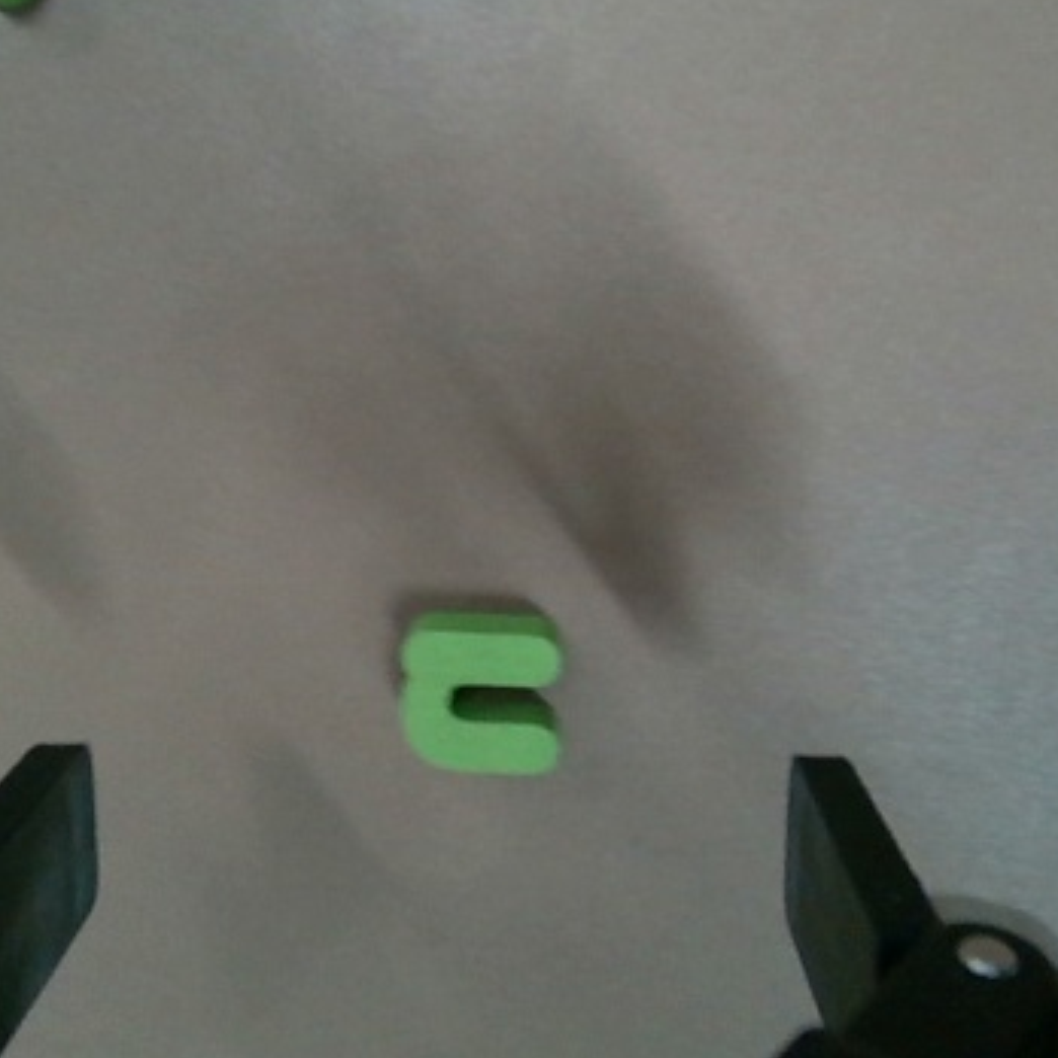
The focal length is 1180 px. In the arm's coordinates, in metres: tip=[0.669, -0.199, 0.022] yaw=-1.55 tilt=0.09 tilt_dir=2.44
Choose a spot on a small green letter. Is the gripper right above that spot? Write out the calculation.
Small green letter: pixel (481, 688)
Where the gripper would land: (457, 748)
Offset right in the picture ≈ 0.003 m
Offset up in the picture ≈ 0.007 m
Picture right, in the arm's axes = (cos(yaw), sin(yaw)) = (cos(-1.55), sin(-1.55)) = (0.021, -1.000)
Picture up, in the arm's axes = (-sin(yaw), cos(yaw)) = (1.000, 0.021)
Move = offset right × picture right + offset up × picture up = 0.003 × (0.021, -1.000) + 0.007 × (1.000, 0.021) = (0.007, -0.003) m
Target = tip + move = (0.669, -0.199) + (0.007, -0.003) = (0.676, -0.202) m
Length of the move = √(0.007² + (-0.003)²) = 0.008 m
Lined up (within 0.02 m)? 0.008 < 0.02, so yes
